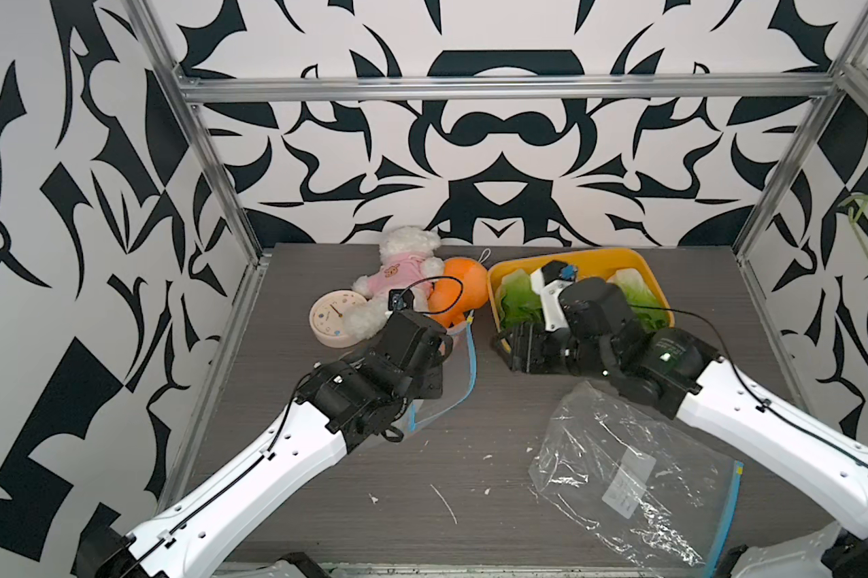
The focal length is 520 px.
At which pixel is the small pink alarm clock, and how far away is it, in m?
(327, 326), 1.051 m
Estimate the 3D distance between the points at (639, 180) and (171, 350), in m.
1.01
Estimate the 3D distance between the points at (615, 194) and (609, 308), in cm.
71.6
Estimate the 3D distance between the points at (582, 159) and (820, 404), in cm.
69.1
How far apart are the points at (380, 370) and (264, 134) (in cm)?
71.1
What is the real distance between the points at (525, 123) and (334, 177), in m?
0.42
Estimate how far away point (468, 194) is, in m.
1.15
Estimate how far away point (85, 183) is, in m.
0.74
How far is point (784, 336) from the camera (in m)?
1.14
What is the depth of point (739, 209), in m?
1.20
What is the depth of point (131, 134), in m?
0.83
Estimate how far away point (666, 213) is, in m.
1.21
